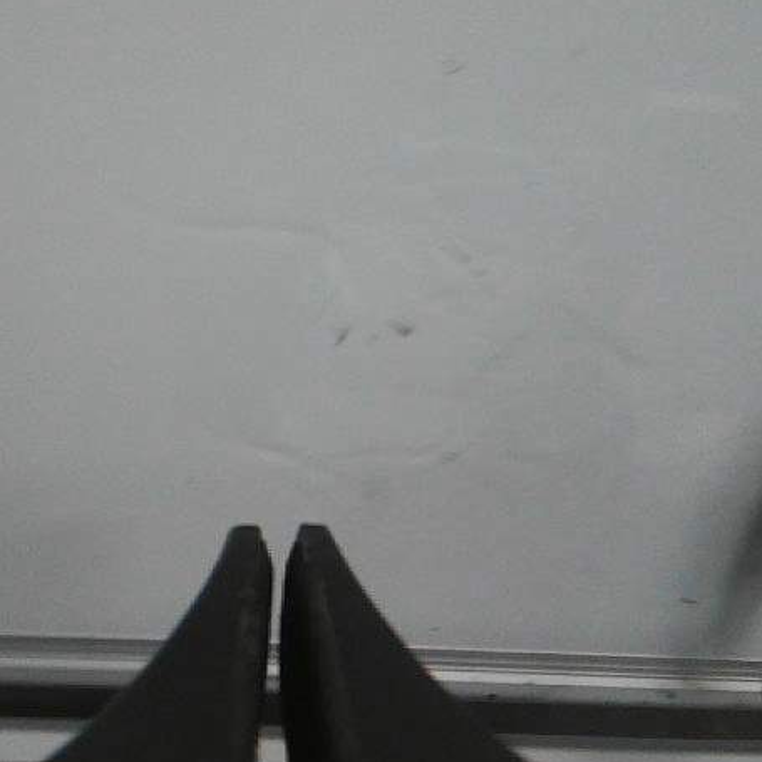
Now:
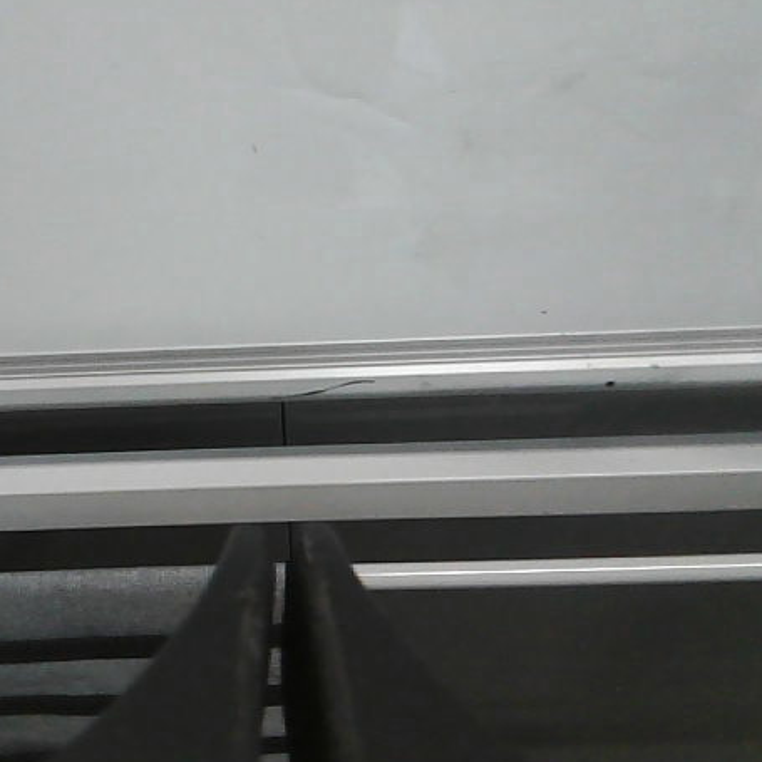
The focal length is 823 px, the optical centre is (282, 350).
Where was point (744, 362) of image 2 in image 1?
[606, 686]
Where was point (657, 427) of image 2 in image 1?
[536, 732]
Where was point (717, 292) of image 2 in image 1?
[581, 624]
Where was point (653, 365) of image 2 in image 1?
[529, 682]
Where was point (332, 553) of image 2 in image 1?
on the gripper
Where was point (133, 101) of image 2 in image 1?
[87, 439]
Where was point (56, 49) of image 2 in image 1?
[26, 397]
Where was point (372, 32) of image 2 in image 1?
[295, 405]
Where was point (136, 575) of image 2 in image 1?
out of view
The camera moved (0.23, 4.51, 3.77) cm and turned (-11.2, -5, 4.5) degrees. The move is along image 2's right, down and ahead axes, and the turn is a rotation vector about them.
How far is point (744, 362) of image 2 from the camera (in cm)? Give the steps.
In image 1: (606, 686)
Lens distortion: small
Without the rotation = (606, 686) rotated by (11.2, 5, -4.5) degrees = (690, 491)
Parallax in y = 491 − 362 = 129 px
Pixels from centre = 491 − 350 = 141 px
Depth = (focal length × move down − pixels from centre × move ahead) / parallax = (823 × 4.51 − 141 × 3.77) / 129 = (3711.73 − 531.57) / 129 = 3180.16 / 129 = 24.7 cm
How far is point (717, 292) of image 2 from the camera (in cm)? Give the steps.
In image 1: (581, 624)
Lens distortion: small
Without the rotation = (581, 624) rotated by (11.2, 5, -4.5) degrees = (665, 434)
Parallax in y = 434 − 292 = 142 px
Pixels from centre = 434 − 350 = 84 px
Depth = (focal length × move down − pixels from centre × move ahead) / parallax = (823 × 4.51 − 84 × 3.77) / 142 = (3711.73 − 316.68) / 142 = 3395.05 / 142 = 23.9 cm
